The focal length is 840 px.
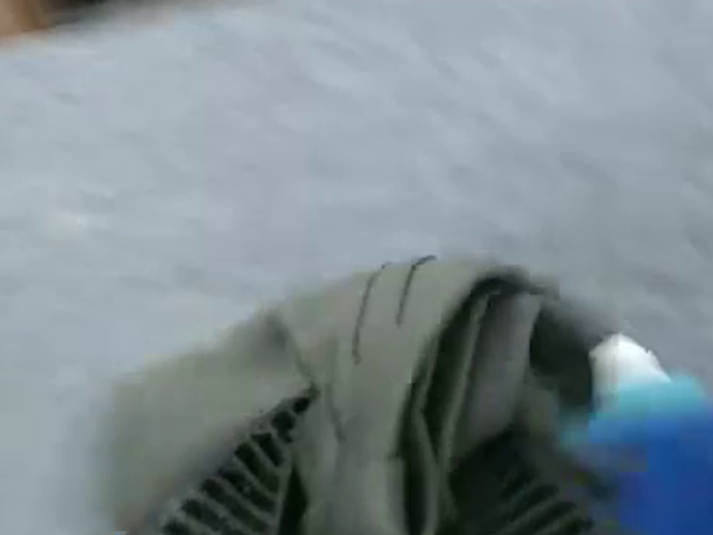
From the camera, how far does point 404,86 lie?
407 millimetres

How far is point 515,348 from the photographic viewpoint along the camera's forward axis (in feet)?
0.372

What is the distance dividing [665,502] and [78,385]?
0.754 feet

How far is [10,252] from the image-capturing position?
1.236 feet

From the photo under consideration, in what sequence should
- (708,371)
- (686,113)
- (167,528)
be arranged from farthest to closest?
(686,113), (708,371), (167,528)

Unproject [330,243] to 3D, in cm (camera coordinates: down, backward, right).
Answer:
(-1.1, -37.1, -1.1)

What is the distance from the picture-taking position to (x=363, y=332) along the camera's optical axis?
4.57 inches

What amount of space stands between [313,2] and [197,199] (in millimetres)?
124

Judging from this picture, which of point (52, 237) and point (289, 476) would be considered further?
point (52, 237)

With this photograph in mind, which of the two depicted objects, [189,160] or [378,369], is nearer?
[378,369]

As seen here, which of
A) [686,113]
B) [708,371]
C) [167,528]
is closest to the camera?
[167,528]

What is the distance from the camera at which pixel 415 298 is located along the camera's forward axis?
115 millimetres

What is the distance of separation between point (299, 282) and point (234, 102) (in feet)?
0.328

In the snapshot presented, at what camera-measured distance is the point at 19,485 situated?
0.332m

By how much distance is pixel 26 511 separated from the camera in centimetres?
32.7

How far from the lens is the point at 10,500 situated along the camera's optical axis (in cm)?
33.0

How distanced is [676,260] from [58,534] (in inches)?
10.76

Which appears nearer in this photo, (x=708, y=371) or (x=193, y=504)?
(x=193, y=504)

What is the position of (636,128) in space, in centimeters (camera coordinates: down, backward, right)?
(-6.6, -39.0, 13.2)

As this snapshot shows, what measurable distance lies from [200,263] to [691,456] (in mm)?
213

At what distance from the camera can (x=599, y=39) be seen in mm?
414

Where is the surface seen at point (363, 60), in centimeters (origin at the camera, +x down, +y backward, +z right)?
(-10.1, -41.4, 0.4)
